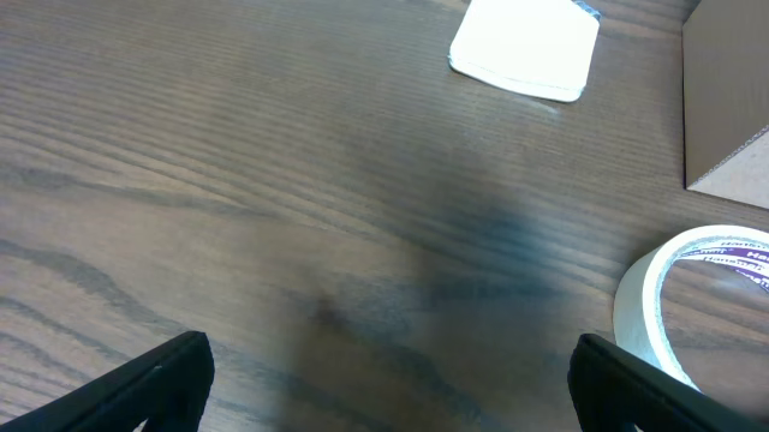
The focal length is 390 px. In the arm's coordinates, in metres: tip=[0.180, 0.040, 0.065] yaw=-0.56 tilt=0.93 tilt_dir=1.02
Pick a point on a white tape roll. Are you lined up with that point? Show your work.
White tape roll: pixel (727, 245)
Spot straight below the gripper: (385, 380)
Error right in the picture ≈ 0.150 m
Error up in the picture ≈ 0.055 m
Picture right, in the arm's axes = (cos(yaw), sin(yaw)) = (cos(-0.56), sin(-0.56)) = (0.847, -0.531)
Picture up, in the arm's axes = (-sin(yaw), cos(yaw)) = (0.531, 0.847)
Move = error right × picture right + error up × picture up = 0.150 × (0.847, -0.531) + 0.055 × (0.531, 0.847) = (0.156, -0.033) m
New position = tip + move = (0.180, 0.040) + (0.156, -0.033) = (0.336, 0.007) m
Length of the move = √(0.156² + (-0.033)²) = 0.159 m
Lined up (within 0.02 m)? 0.159 ≥ 0.02, so no
